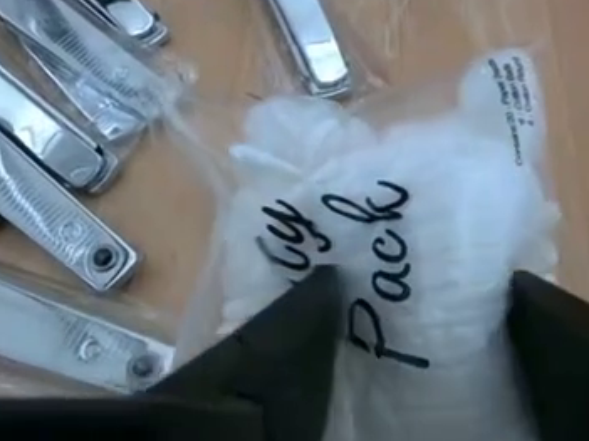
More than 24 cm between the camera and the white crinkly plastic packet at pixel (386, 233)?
no
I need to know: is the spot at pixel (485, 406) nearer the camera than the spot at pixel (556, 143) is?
yes
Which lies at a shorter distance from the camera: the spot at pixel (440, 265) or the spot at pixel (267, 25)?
the spot at pixel (440, 265)
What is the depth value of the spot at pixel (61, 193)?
13.5 cm
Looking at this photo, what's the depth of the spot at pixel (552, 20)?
15.1 cm
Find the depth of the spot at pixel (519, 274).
9.6 cm
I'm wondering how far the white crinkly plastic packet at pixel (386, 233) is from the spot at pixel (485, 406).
3.5 cm
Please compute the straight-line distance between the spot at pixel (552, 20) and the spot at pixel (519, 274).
9.6 cm
